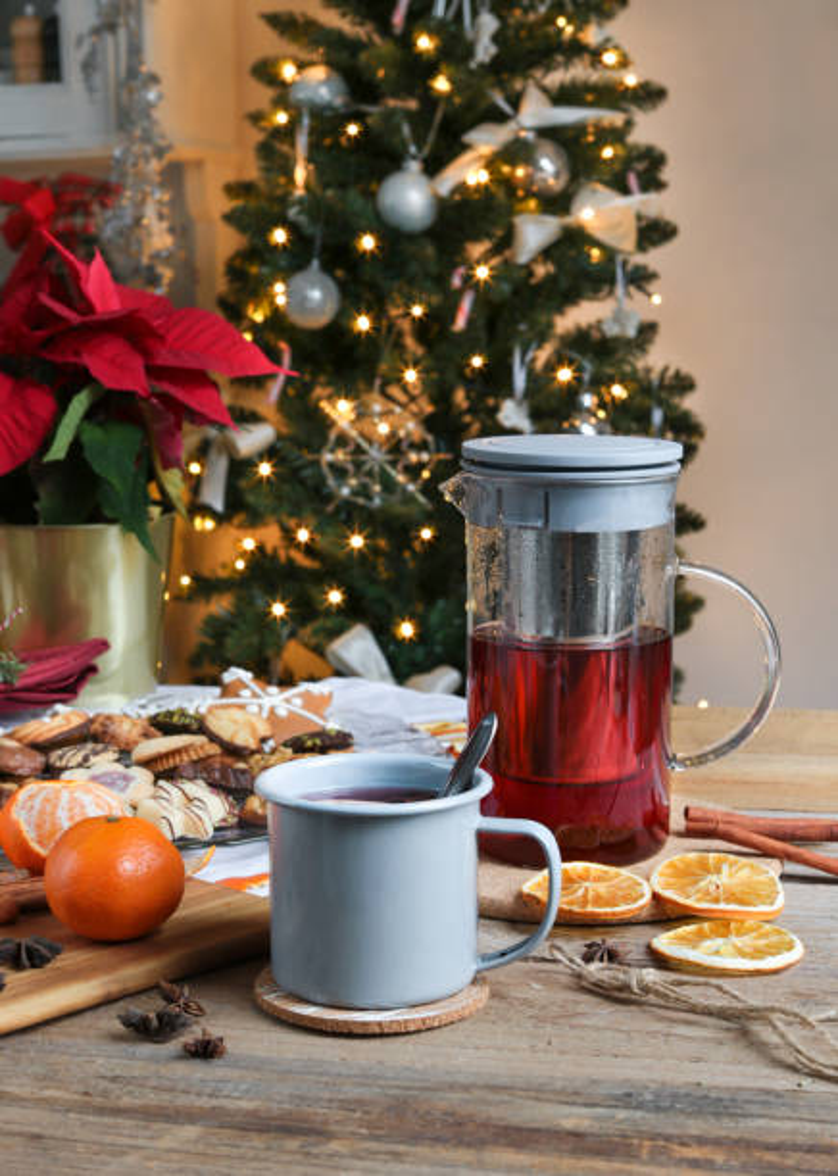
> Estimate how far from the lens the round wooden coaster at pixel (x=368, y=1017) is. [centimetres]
75.9 centimetres
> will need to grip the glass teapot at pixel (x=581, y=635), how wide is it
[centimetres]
13.1 centimetres
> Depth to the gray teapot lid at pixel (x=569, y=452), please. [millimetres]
885 millimetres
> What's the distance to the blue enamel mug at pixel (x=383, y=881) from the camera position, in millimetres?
761 millimetres
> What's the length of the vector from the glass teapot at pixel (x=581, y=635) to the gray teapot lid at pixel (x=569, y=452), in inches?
3.2 inches
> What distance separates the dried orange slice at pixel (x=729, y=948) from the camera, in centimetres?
82.2 centimetres
